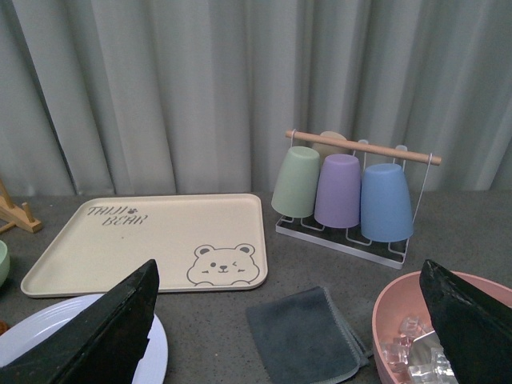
> How far laterally do the gripper fingers have to travel to be aligned with the plate at [36, 328], in cm? Round it.
Left: 29 cm.
> How far does the hand have to reach forward to get level with the plate at [36, 328], in cm? Round it.
About 19 cm.
